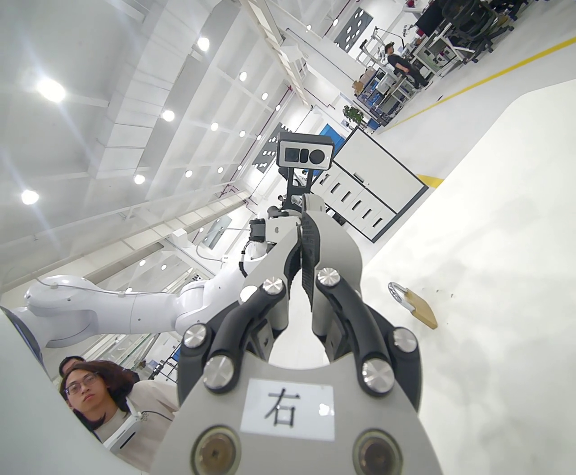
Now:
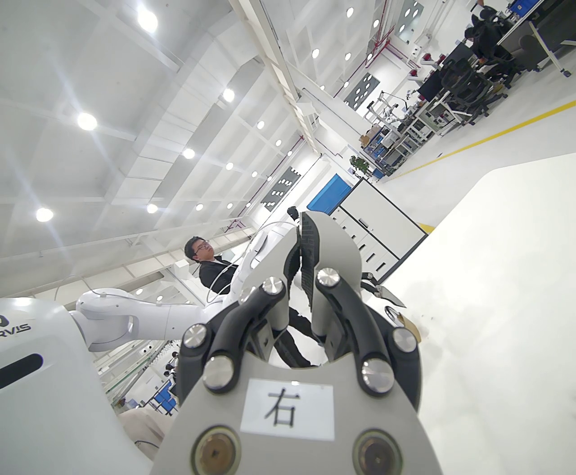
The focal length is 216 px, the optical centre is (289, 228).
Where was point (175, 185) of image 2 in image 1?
[156, 152]
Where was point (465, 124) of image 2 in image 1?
[468, 62]
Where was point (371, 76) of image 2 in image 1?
[363, 12]
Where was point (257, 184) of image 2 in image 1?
[246, 145]
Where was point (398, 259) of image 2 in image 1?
[396, 213]
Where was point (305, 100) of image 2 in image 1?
[290, 43]
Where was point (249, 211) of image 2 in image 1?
[241, 174]
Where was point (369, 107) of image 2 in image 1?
[362, 47]
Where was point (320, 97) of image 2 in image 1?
[307, 38]
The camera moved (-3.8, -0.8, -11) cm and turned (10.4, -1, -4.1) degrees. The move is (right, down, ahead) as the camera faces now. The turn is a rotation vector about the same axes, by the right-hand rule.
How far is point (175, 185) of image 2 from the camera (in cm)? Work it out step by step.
Match in image 1: (156, 152)
Lens distortion: small
Without the rotation = (156, 152) rotated by (-10.4, 1, 4.1) degrees = (171, 186)
Disparity in x = 171 - 175 = -4 px, too small to triangulate
Estimated depth ≈ 433.9 cm
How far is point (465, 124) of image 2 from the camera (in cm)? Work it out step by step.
Match in image 1: (468, 62)
Lens distortion: too large to triangulate
Estimated depth ≈ 375.3 cm
